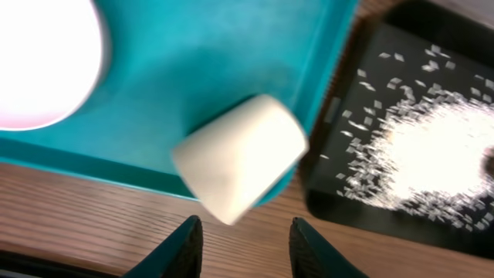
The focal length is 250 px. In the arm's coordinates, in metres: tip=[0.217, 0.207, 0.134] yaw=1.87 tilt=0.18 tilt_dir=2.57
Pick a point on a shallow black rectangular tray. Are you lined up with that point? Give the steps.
Shallow black rectangular tray: pixel (419, 25)
Where the gripper would land: (229, 154)
Offset right in the image ≈ 0.161 m
Offset up in the image ≈ 0.088 m
Image right, in the arm's axes = (cos(yaw), sin(yaw)) = (cos(1.87), sin(1.87)) = (-0.295, 0.956)
Image up, in the arm's axes = (-sin(yaw), cos(yaw)) = (-0.956, -0.295)
Move = offset right · image right + offset up · image up = 0.161 · (-0.295, 0.956) + 0.088 · (-0.956, -0.295) = (-0.132, 0.128) m
New position = tip + move = (0.217, 0.207) + (-0.132, 0.128) = (0.085, 0.335) m
Length of the move = √((-0.132)² + 0.128²) = 0.184 m
Lined up (within 0.02 m)? 0.184 ≥ 0.02, so no
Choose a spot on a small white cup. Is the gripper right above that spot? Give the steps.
Small white cup: pixel (235, 157)
Where the gripper would land: (229, 154)
Offset right in the image ≈ 0.004 m
Offset up in the image ≈ -0.002 m
Image right, in the arm's axes = (cos(yaw), sin(yaw)) = (cos(1.87), sin(1.87)) = (-0.295, 0.956)
Image up, in the arm's axes = (-sin(yaw), cos(yaw)) = (-0.956, -0.295)
Move = offset right · image right + offset up · image up = 0.004 · (-0.295, 0.956) + (-0.002) · (-0.956, -0.295) = (0.001, 0.004) m
New position = tip + move = (0.217, 0.207) + (0.001, 0.004) = (0.218, 0.211) m
Length of the move = √(0.001² + 0.004²) = 0.004 m
Lined up (within 0.02 m)? 0.004 < 0.02, so yes
